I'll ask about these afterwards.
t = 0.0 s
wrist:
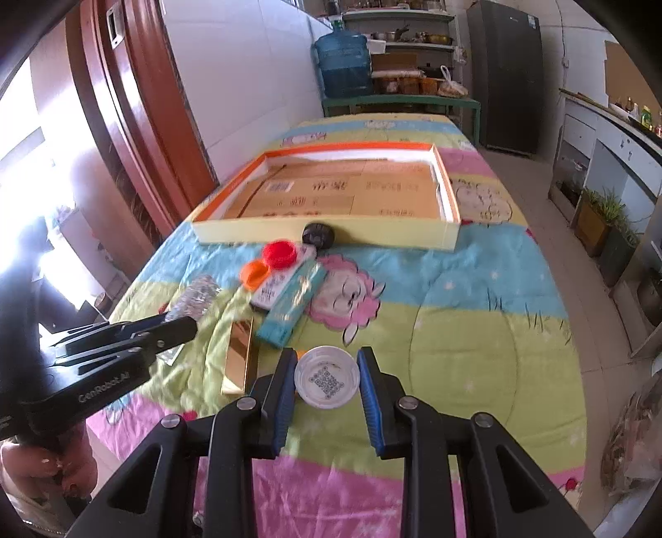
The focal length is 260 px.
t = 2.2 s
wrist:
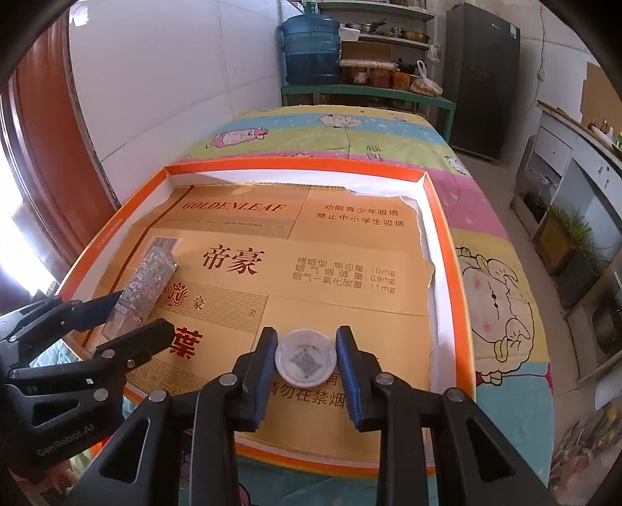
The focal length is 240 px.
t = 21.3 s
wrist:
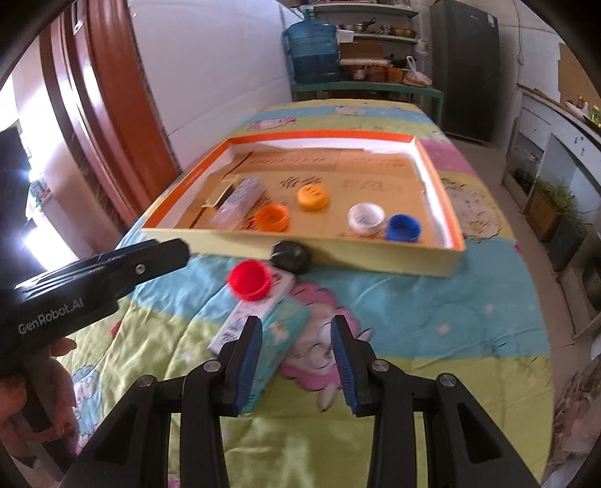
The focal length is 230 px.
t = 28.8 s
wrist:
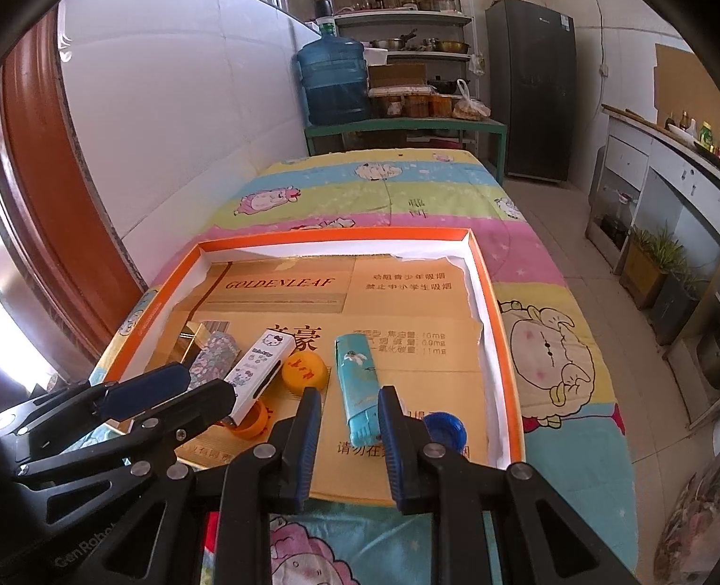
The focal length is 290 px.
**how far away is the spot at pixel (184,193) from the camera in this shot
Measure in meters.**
0.395m from the camera.

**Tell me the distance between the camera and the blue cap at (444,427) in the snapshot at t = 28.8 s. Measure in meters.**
That's 0.145m.

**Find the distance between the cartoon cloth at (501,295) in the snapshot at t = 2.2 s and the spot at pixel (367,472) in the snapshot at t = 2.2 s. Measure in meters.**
Straight line: 0.157m.

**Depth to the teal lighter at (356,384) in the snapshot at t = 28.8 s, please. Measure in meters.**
About 0.156m.

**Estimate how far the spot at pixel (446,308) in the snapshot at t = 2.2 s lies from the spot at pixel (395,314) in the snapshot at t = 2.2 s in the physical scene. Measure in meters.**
Looks like 0.032m.

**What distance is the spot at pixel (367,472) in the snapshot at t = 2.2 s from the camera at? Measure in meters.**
Roughly 0.074m from the viewpoint.

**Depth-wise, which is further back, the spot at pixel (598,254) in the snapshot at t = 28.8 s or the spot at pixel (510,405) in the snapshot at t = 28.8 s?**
Probably the spot at pixel (598,254) in the snapshot at t = 28.8 s.

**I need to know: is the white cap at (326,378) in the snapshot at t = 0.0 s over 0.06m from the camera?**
yes

